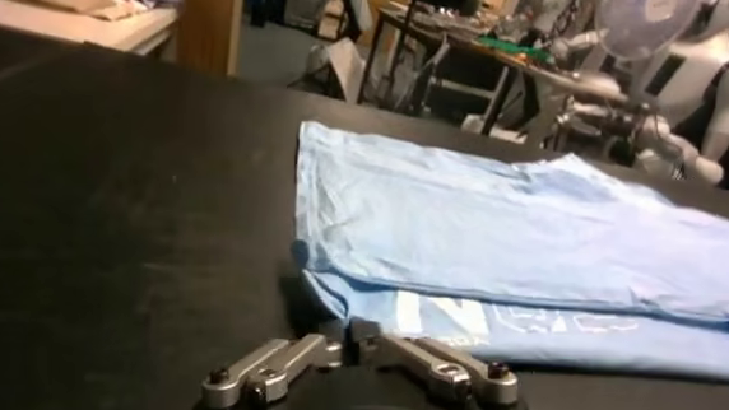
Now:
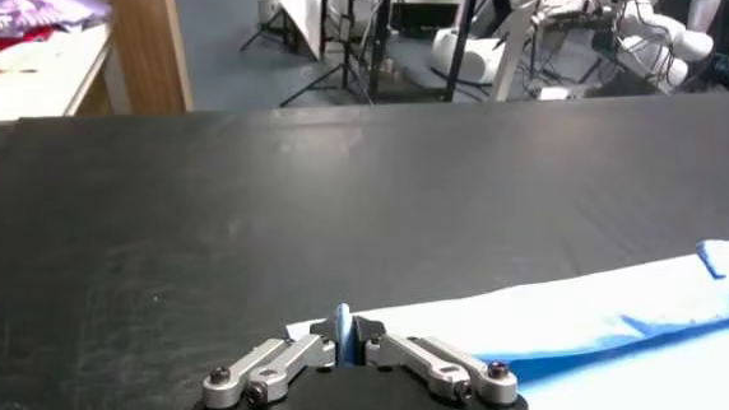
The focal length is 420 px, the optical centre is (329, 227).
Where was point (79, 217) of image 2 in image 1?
[118, 114]
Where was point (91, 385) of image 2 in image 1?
[96, 219]
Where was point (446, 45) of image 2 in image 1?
[474, 127]
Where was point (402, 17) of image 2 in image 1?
[435, 98]
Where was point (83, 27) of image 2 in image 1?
[156, 5]
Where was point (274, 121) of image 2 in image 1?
[310, 102]
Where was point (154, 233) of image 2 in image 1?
[183, 142]
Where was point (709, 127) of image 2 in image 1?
[709, 209]
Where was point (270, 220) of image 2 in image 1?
[290, 161]
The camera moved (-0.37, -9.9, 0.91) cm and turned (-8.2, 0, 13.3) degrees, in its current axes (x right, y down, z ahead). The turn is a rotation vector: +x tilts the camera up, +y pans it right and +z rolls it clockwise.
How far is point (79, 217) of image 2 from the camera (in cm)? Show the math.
In image 1: (118, 114)
Lens distortion: small
Corrected for the turn = (118, 114) rotated by (8.2, 0, -13.3) degrees = (81, 102)
Parallax in y = 102 − 217 = -115 px
Pixels from centre = 102 − 227 = -125 px
Depth = (focal length × move down − pixels from centre × move ahead) ÷ parallax = (420 × (-9.9) − (-125) × 0.91) ÷ (-115) = (-4158 − (-113.75)) ÷ (-115) = -4044.25 ÷ (-115) = 35.2 cm
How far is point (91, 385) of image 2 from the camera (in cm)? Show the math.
In image 1: (96, 219)
Lens distortion: small
Corrected for the turn = (96, 219) rotated by (8.2, 0, -13.3) degrees = (93, 213)
Parallax in y = 213 − 385 = -172 px
Pixels from centre = 213 − 227 = -14 px
Depth = (focal length × move down − pixels from centre × move ahead) ÷ parallax = (420 × (-9.9) − (-14) × 0.91) ÷ (-172) = (-4158 − (-12.74)) ÷ (-172) = -4145.26 ÷ (-172) = 24.1 cm
